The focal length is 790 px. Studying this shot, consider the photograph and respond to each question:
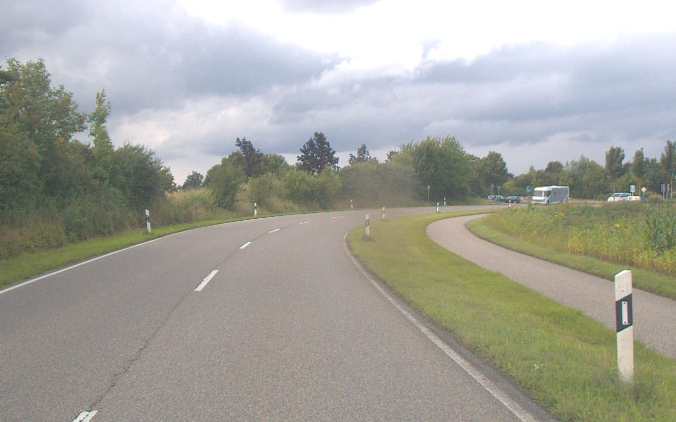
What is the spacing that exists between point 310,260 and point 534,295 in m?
7.35

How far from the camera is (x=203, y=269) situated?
1789 centimetres

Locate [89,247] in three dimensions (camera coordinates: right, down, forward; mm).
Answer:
(-7861, 1119, 24733)

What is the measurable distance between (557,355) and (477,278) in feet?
32.5

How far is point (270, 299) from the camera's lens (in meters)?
12.7

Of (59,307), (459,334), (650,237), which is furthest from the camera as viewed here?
(650,237)

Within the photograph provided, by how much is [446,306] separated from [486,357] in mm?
3504

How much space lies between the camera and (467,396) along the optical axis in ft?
21.3

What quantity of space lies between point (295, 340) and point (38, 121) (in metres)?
22.6

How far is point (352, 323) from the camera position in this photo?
10425 millimetres

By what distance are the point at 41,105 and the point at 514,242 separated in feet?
61.8

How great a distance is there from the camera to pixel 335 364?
7743 millimetres

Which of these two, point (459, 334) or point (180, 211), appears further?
point (180, 211)

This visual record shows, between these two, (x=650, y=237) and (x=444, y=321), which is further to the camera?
(x=650, y=237)

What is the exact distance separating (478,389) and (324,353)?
6.65 feet

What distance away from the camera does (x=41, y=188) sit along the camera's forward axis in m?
30.4

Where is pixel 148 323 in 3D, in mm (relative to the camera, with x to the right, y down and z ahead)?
(-2403, 1368, 9986)

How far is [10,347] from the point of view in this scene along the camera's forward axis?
8.35m

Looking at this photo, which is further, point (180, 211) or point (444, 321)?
point (180, 211)

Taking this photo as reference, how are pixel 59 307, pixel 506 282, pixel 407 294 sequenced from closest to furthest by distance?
pixel 59 307, pixel 407 294, pixel 506 282

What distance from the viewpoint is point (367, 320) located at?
10.7 meters

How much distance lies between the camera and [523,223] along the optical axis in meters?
38.5

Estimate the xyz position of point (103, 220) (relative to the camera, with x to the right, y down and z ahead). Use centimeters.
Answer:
(-916, 37, 3063)
